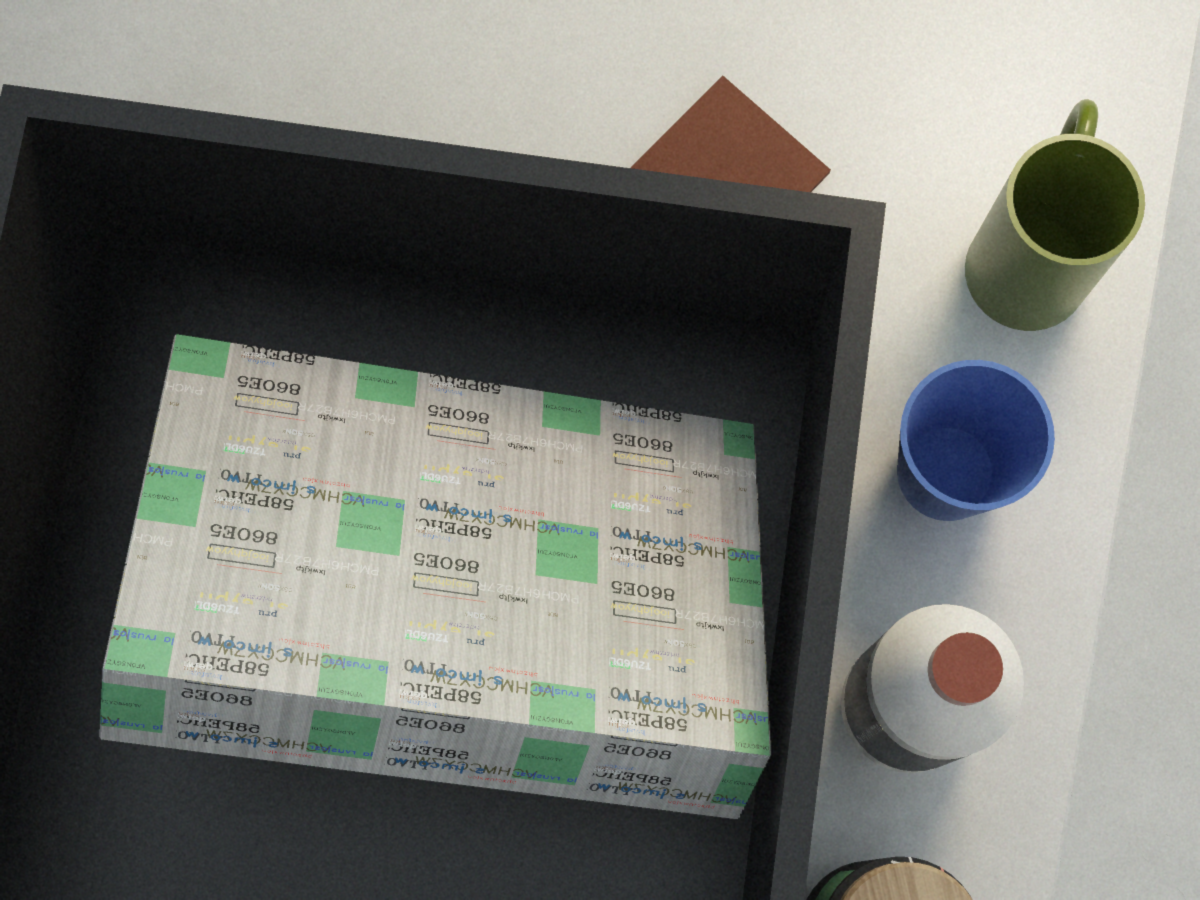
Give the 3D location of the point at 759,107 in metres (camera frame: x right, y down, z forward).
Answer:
(0.085, -0.183, 1.079)

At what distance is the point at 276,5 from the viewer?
1.098 meters

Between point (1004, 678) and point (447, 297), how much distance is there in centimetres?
36.1

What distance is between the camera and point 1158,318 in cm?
172.2

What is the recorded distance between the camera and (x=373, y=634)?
34.11 inches

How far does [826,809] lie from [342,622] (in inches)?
11.13

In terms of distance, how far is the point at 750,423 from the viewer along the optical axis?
3.426 ft

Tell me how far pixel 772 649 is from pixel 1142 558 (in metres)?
0.753

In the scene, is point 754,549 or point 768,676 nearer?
point 754,549

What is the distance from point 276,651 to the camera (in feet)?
2.790

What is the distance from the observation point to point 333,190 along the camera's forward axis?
94.3cm

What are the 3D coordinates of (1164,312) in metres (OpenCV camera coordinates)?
(0.483, -0.118, 1.723)

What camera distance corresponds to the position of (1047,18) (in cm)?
109.6

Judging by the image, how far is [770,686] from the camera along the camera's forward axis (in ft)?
3.290

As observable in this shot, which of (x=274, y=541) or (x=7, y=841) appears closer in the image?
(x=274, y=541)

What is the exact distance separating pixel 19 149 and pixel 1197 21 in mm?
624

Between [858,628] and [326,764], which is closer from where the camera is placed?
[326,764]
